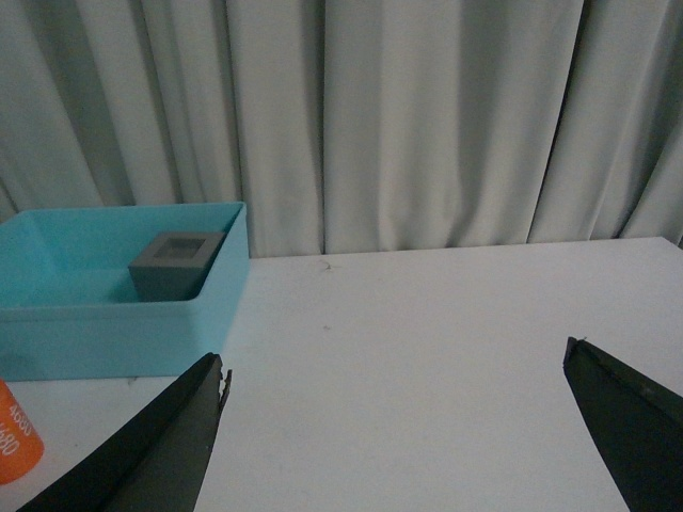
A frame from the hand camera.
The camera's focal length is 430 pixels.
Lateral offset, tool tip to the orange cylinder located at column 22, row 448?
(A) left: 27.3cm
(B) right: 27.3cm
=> A
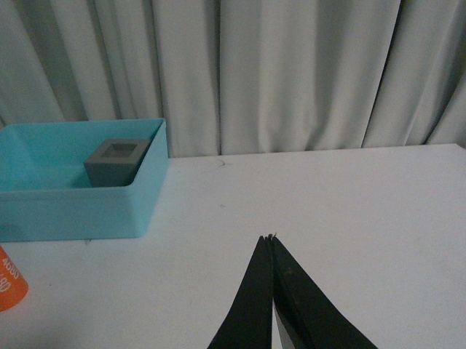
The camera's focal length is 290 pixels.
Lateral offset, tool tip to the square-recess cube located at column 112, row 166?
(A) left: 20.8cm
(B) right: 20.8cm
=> A
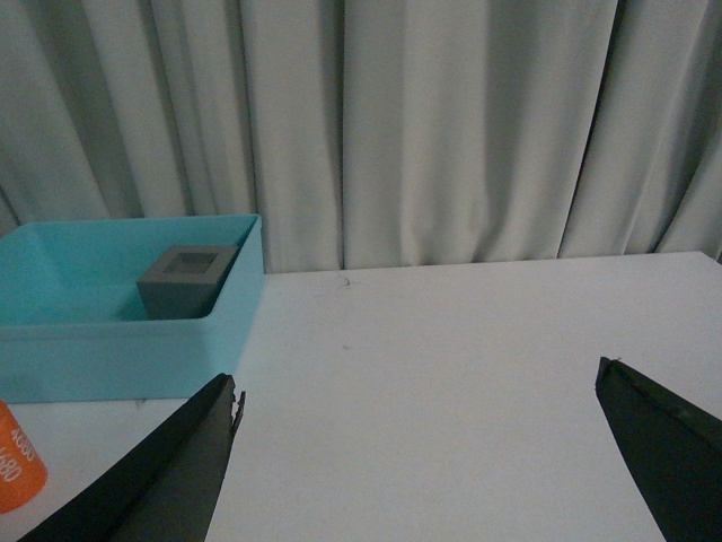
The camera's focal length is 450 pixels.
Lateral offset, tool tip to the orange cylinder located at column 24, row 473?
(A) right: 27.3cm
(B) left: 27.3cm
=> B
